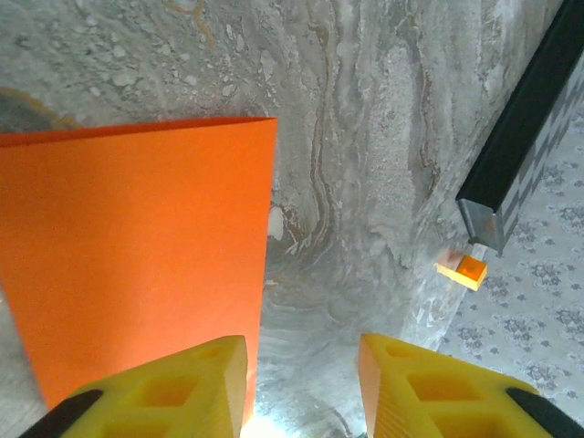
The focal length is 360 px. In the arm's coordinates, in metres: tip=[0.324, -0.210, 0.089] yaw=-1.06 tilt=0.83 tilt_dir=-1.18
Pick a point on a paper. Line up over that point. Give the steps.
Paper: pixel (138, 256)
Going straight down, the gripper lands at: (166, 250)
Gap right in the image ≈ -0.011 m
Gap up in the image ≈ 0.004 m
Image right, in the arm's axes = (cos(yaw), sin(yaw)) = (cos(-1.06), sin(-1.06)) = (0.489, -0.872)
Image up, in the arm's axes = (-sin(yaw), cos(yaw)) = (0.872, 0.489)
Move = gap right × image right + gap up × image up = -0.011 × (0.489, -0.872) + 0.004 × (0.872, 0.489) = (-0.002, 0.012) m
Target = tip + move = (0.324, -0.210) + (-0.002, 0.012) = (0.322, -0.198) m
Length of the move = √((-0.002)² + 0.012²) = 0.012 m
Lined up before moving (within 0.02 m)? 0.012 < 0.02, so yes
